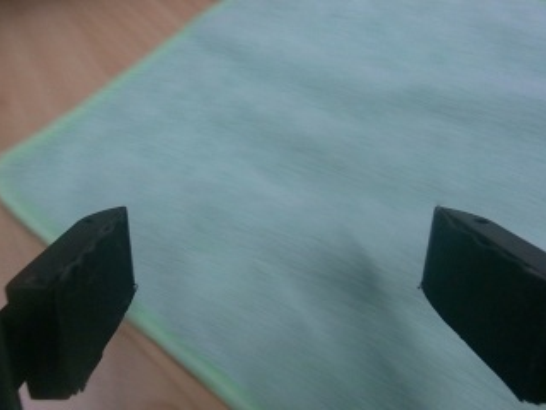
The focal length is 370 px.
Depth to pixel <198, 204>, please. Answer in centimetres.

Its depth is about 15.3 cm.

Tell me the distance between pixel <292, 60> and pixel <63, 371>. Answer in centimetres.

It's about 17.2 cm.

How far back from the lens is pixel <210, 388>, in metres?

Approximately 0.120 m.

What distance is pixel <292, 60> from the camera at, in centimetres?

Roughly 19.2 cm.

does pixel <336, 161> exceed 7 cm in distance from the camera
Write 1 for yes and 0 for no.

1

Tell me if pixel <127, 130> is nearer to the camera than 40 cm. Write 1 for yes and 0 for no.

1

